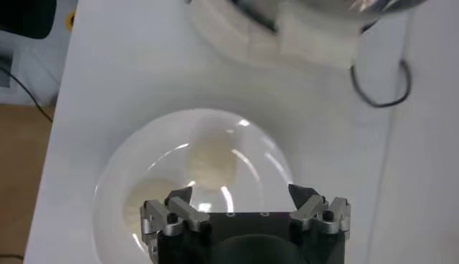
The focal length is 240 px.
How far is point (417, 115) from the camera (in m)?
0.504
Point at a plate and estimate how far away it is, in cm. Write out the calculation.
Pixel: (201, 148)
Opposite edges: (92, 212), (275, 145)
Apparent span = √((275 − 92)² + (212 − 145)²) = 195 px
Physical span ≈ 29.1 cm
Distance from the camera = focal length × physical span ÷ apparent span = 240 × 29.1 ÷ 195 = 35.8 cm
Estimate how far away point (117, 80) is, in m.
0.347
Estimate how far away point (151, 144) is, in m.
0.349
